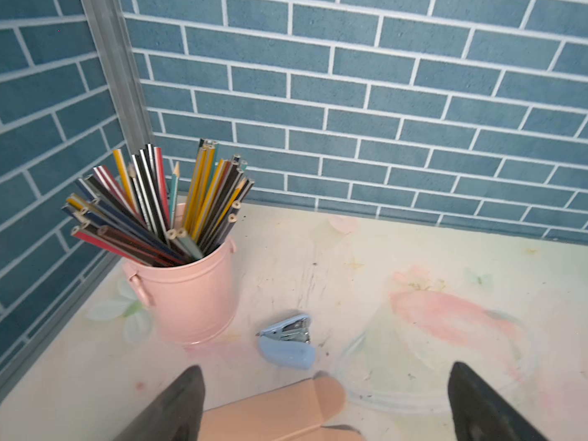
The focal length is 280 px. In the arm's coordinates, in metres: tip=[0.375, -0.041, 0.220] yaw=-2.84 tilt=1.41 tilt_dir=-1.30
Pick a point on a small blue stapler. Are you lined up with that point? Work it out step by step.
Small blue stapler: at (288, 342)
Where the gripper would land if lowered vertically: below the picture
Error right in the picture ~ -0.006 m
Error up in the picture ~ 0.122 m
Picture right, in the arm's axes = (cos(yaw), sin(yaw)) = (cos(-2.84), sin(-2.84)) = (-0.955, -0.297)
Picture up, in the arm's axes = (-sin(yaw), cos(yaw)) = (0.297, -0.955)
Move = error right * picture right + error up * picture up = -0.006 * (-0.955, -0.297) + 0.122 * (0.297, -0.955) = (0.042, -0.115) m
Target = tip + move = (0.375, -0.041) + (0.042, -0.115) = (0.417, -0.156) m
Distance to move = sqrt(0.042**2 + (-0.115)**2) = 0.122 m
Lined up (within 0.02 m)? 0.122 >= 0.02, so no
